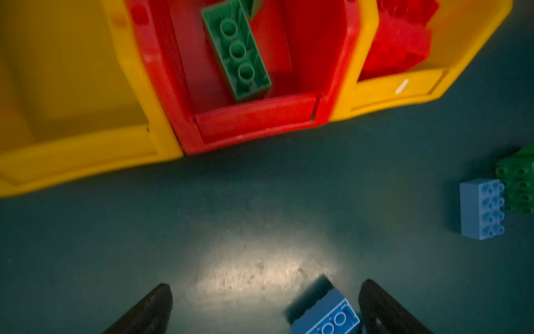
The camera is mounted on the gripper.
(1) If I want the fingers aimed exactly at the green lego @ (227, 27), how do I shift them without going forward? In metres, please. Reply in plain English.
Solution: Go 0.03 m to the left and 0.12 m up.
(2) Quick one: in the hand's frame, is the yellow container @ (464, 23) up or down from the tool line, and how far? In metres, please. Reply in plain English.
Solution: 0.12 m up in the tool frame.
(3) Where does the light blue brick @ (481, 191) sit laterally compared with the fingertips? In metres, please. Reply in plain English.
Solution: About 0.25 m to the right.
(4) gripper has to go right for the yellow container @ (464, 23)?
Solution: yes
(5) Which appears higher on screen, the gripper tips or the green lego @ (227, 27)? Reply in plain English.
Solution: The green lego @ (227, 27) is higher in the picture.
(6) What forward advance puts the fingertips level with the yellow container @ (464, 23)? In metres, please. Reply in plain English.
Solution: Roughly 0.11 m ahead of the tips.
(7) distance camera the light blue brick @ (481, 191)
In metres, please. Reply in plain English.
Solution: Roughly 0.22 m from the viewpoint.
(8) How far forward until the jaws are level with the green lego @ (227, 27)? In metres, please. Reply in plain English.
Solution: 0.12 m.
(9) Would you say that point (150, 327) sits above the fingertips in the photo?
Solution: No.
